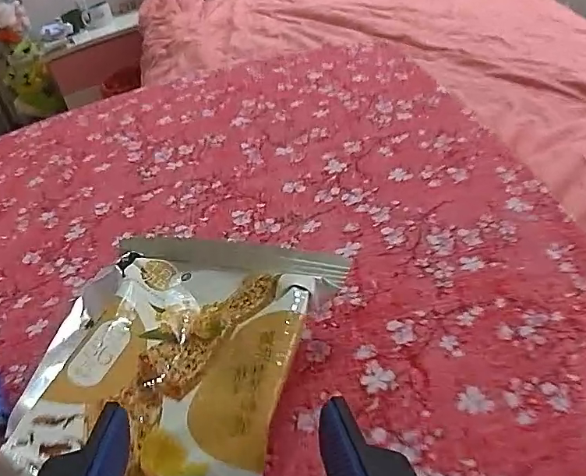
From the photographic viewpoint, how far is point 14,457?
0.111 meters

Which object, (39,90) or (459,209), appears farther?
(39,90)

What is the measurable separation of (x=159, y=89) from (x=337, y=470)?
352 mm

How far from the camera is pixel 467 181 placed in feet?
0.775

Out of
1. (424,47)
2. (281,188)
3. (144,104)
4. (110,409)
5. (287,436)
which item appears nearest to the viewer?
(110,409)

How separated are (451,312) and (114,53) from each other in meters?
1.866

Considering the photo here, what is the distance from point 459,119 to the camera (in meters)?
0.285

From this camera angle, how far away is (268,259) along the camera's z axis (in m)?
0.175

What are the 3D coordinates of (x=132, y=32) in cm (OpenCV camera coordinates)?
(-58.6, -81.0, 166.1)

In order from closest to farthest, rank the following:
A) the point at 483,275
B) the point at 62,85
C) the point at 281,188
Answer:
the point at 483,275, the point at 281,188, the point at 62,85

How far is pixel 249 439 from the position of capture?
0.120m

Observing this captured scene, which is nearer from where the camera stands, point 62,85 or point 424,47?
point 424,47

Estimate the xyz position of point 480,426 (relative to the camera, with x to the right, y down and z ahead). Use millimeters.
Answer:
(63, 59, 140)

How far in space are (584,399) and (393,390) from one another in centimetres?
7.1

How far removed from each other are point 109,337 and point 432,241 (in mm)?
139

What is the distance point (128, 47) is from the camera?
170.1 centimetres

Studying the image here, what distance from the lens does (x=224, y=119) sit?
1.030 ft

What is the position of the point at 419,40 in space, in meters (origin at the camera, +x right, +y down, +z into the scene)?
(0.323, -0.492, 1.095)

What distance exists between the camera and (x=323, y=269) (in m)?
0.169

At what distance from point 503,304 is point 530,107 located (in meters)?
0.773

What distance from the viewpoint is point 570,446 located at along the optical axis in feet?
0.424

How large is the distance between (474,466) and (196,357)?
3.78 inches

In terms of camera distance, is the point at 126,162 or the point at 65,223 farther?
the point at 126,162
